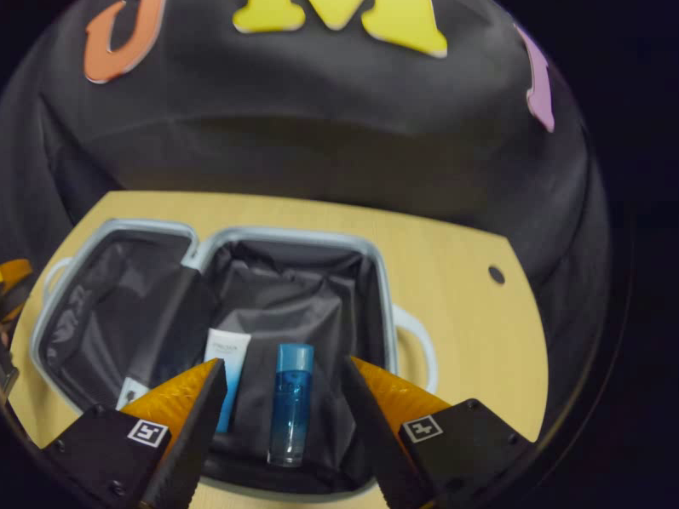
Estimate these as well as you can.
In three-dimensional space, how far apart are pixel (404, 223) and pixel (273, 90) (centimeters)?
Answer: 39.2 cm
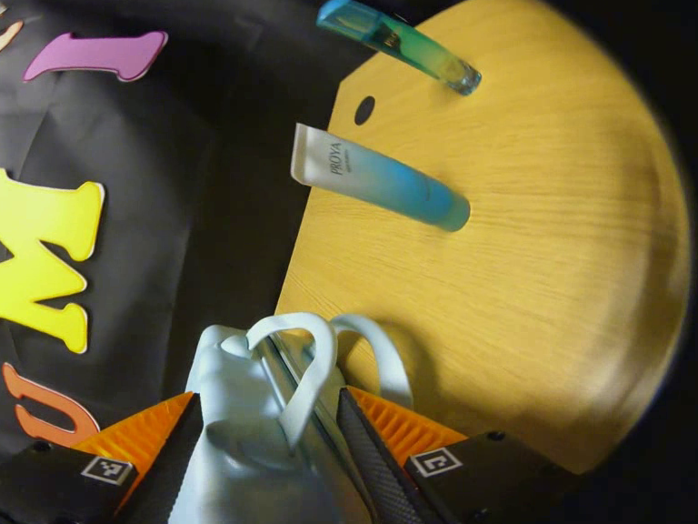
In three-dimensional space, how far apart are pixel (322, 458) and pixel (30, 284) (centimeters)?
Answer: 56.5 cm
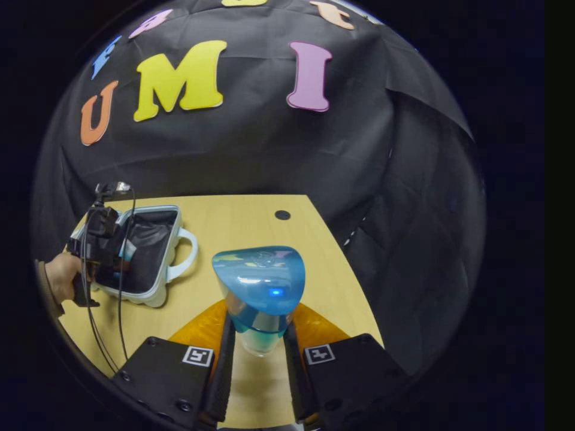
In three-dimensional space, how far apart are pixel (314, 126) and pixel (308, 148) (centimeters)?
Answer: 10.7 cm
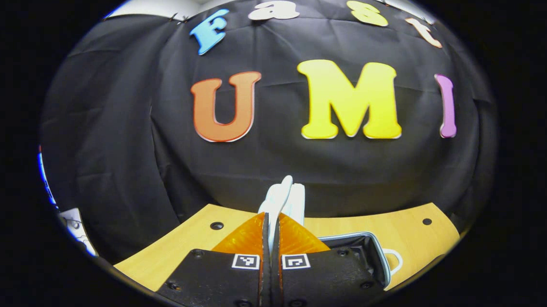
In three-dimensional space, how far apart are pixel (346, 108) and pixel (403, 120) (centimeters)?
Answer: 22.6 cm
